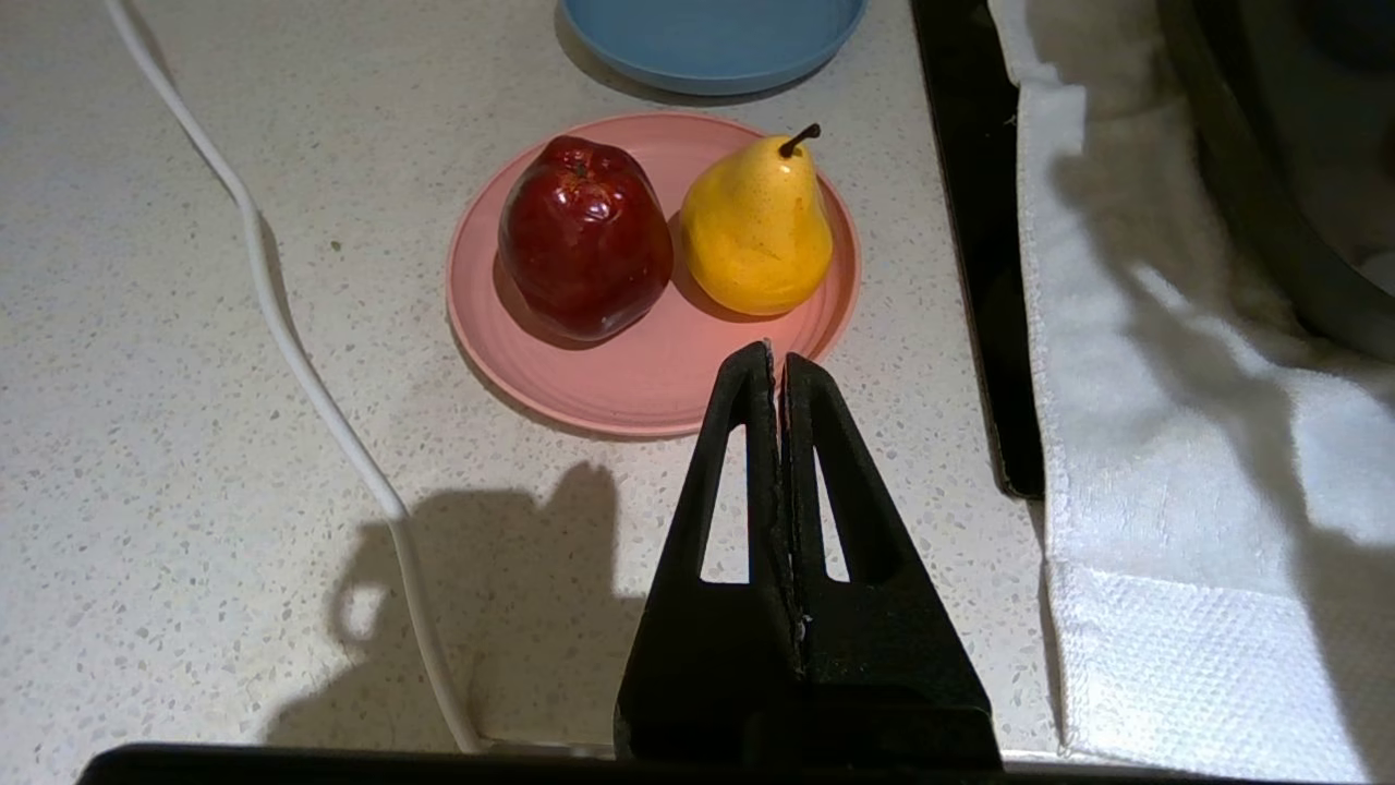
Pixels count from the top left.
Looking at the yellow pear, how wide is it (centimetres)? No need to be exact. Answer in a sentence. The yellow pear is approximately 6 centimeters in width.
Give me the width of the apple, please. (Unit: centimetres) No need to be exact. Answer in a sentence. For the apple, the width is 6 centimeters.
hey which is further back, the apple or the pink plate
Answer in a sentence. Comparing the apple with the pink plate, the object at greater depth is the pink plate.
